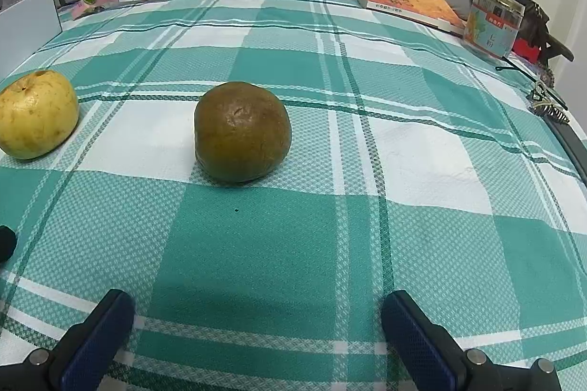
1. Panning a tight window horizontally from the smaller brown-green round fruit located at column 242, row 128 toward the orange book located at column 430, row 10: is that a pan to the left or right?
A. left
B. right
B. right
2. With the camera turned upside down around its lens axis, which side of the orange book located at column 430, row 10 would the yellow apple located at column 33, row 115 be on, right or left?
A. right
B. left
A. right
3. If a depth cutoff kept only the closer of the yellow apple located at column 33, row 115 and the orange book located at column 430, row 10, would the yellow apple located at column 33, row 115 be kept?
A. no
B. yes
B. yes
4. An arm moving in from the image's left side grabs the first object it reaches horizontally. Which is it, the yellow apple located at column 33, row 115 or the smaller brown-green round fruit located at column 242, row 128?
A. the yellow apple
B. the smaller brown-green round fruit
A. the yellow apple
5. If the camera focused exactly on the yellow apple located at column 33, row 115, would the orange book located at column 430, row 10 be blurred because it lies in front of the focus or behind the focus?
A. in front of the focus
B. behind the focus
B. behind the focus
